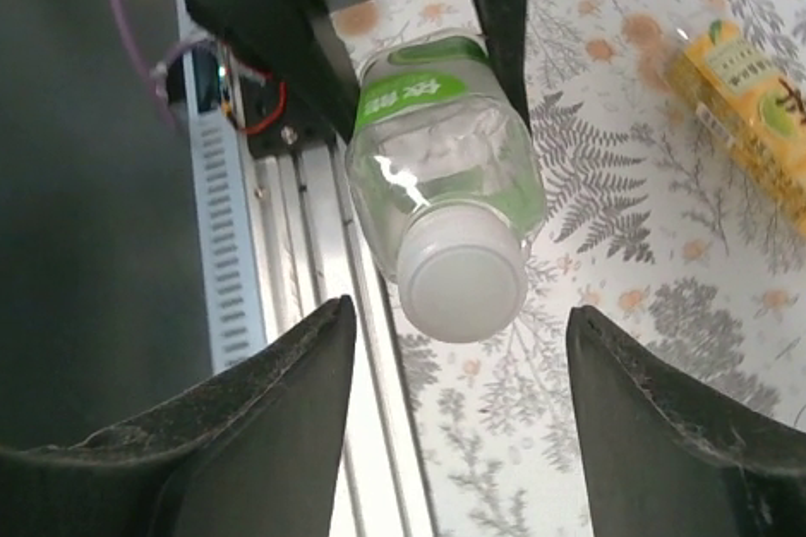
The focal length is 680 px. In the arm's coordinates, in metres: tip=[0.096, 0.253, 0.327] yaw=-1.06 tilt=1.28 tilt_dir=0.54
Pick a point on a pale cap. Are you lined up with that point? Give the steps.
Pale cap: pixel (462, 290)
Spot straight below the gripper: (469, 339)
Offset right in the image ≈ -0.001 m
Offset up in the image ≈ 0.010 m
Image right, in the arm's axes = (cos(yaw), sin(yaw)) = (cos(-1.06), sin(-1.06)) = (0.489, -0.872)
Image up, in the arm's axes = (-sin(yaw), cos(yaw)) = (0.872, 0.489)
Move = offset right · image right + offset up · image up = -0.001 · (0.489, -0.872) + 0.010 · (0.872, 0.489) = (0.008, 0.006) m
New position = tip + move = (0.096, 0.253) + (0.008, 0.006) = (0.104, 0.259) m
Length of the move = √(0.008² + 0.006²) = 0.010 m
Lined up (within 0.02 m)? 0.010 < 0.02, so yes
